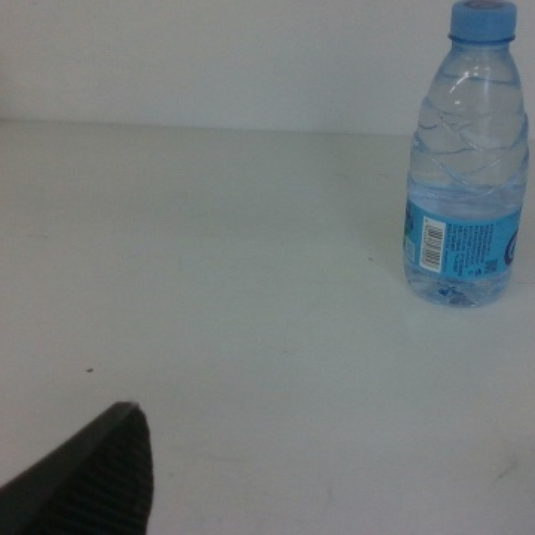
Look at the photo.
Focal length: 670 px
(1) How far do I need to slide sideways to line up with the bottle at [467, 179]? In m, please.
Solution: 0.069 m to the right.
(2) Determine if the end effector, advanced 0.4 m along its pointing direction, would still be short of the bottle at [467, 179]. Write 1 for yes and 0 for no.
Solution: 0
